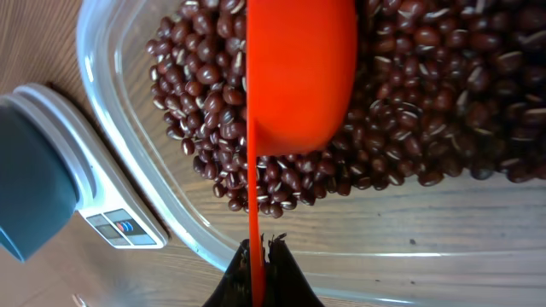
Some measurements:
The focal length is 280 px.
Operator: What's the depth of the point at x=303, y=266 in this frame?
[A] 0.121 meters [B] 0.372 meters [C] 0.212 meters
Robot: C
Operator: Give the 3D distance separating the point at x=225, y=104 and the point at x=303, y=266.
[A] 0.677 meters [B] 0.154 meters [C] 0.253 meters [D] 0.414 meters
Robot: B
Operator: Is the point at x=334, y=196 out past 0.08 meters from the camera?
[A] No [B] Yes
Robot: B
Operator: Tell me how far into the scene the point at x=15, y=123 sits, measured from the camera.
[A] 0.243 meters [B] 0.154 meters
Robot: A
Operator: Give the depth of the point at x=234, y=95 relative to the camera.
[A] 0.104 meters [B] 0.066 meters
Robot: A
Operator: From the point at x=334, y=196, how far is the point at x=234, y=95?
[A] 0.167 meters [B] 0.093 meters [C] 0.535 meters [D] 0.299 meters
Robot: B
